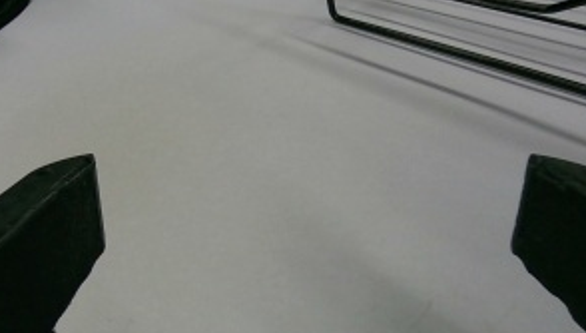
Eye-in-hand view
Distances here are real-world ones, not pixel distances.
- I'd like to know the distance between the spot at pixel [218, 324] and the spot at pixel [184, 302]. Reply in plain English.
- Straight-line distance, the spot at pixel [218, 324] to the spot at pixel [184, 302]: 17 millimeters.
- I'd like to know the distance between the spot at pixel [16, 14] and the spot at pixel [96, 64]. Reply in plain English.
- Straight-line distance, the spot at pixel [16, 14] to the spot at pixel [96, 64]: 153 millimeters.
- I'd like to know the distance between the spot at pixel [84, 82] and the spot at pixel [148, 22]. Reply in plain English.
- Straight-line distance, the spot at pixel [84, 82] to the spot at pixel [148, 22]: 70 millimeters.
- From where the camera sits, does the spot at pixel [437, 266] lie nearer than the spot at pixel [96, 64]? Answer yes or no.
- Yes.
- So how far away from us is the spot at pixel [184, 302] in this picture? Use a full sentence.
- The scene depth at the spot at pixel [184, 302] is 163 millimeters.
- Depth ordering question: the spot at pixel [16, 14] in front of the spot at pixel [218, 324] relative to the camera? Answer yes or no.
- No.
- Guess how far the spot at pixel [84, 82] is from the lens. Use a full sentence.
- The distance between the lens and the spot at pixel [84, 82] is 274 millimeters.
